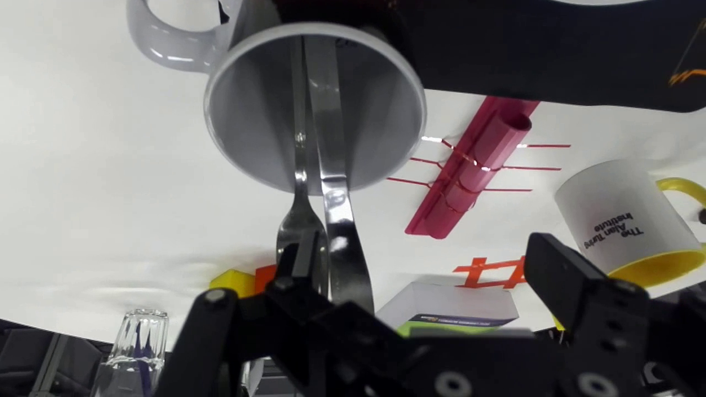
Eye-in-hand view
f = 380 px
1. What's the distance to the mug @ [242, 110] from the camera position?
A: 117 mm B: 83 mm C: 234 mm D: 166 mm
D
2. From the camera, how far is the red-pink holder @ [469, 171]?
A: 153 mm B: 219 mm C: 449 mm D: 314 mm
D
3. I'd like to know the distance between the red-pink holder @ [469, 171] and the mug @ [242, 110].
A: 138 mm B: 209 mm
B
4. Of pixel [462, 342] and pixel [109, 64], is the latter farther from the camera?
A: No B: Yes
B
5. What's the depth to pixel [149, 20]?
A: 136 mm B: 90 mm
A
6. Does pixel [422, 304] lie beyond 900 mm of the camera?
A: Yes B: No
B
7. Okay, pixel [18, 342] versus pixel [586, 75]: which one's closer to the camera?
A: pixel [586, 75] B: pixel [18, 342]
A
